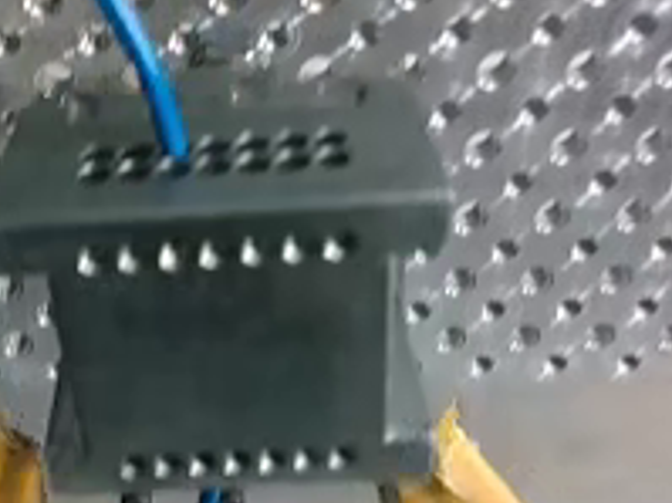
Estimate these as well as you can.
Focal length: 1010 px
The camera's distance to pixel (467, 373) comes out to 0.294 m.
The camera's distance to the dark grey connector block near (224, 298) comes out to 0.106 m.
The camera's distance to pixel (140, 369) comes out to 0.113 m.
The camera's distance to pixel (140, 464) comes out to 0.122 m.
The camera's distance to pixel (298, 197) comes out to 0.099 m.
